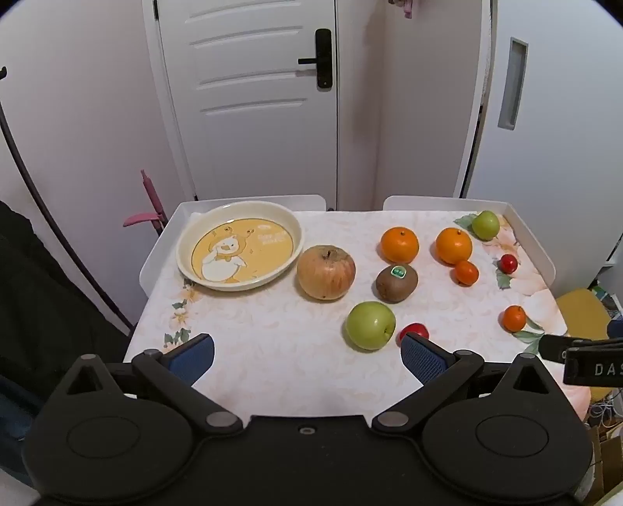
the spot at pixel (353,107) depth (cm) = 112.5
range the spot at pixel (419,300) to the spot at pixel (353,107) (cm) = 106.9
real distance the spot at pixel (248,185) to the spot at pixel (282,114) (cm) = 42.0
distance between the spot at pixel (278,278) and the spot at pixel (335,370) (cm) = 16.0
distant one of the spot at pixel (248,185), the spot at pixel (419,300) = spot at pixel (248,185)
distance from camera to the spot at pixel (278,278) (cm) = 40.9
larger camera distance the spot at pixel (416,183) or the spot at pixel (335,370) = spot at pixel (416,183)
